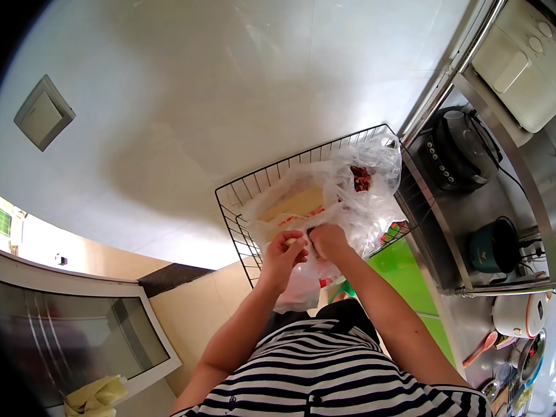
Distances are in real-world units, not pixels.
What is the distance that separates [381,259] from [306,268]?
35.75 inches

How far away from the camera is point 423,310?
58.18 inches

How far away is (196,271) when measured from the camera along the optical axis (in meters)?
1.29

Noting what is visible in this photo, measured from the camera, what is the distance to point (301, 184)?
557mm

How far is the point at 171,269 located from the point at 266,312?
3.991 ft

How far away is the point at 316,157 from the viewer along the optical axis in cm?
51.7

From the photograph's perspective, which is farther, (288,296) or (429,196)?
(429,196)

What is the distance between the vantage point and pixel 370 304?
34.9 centimetres

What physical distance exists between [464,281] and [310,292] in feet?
1.70

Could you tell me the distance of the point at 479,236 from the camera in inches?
16.36

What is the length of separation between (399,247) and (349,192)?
0.83 metres

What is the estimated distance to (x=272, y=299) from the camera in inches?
14.60

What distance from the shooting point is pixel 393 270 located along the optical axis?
1230mm

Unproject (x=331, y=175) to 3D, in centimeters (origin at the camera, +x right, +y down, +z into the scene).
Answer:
(12.8, -8.1, 49.8)

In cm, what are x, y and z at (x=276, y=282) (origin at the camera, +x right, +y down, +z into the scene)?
(-0.5, 13.1, 36.6)

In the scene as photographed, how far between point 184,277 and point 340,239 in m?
1.24

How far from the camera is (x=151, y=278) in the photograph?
1.23 m

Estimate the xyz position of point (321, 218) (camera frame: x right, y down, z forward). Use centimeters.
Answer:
(10.0, 2.4, 49.2)

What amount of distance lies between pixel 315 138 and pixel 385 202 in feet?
0.81
